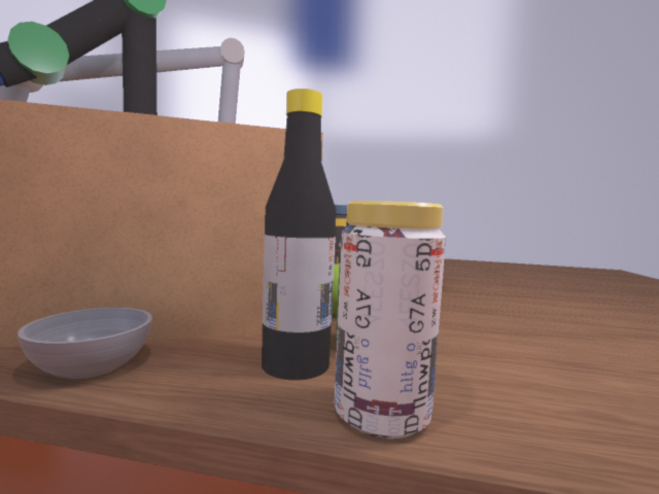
The photo places the bottle located at x=299, y=250 at a depth of 273 millimetres.
From where the picture was taken, the jar located at x=388, y=316 is about 202 millimetres away.
In this image, the depth of the bowl located at x=85, y=352 is roughly 250 millimetres.
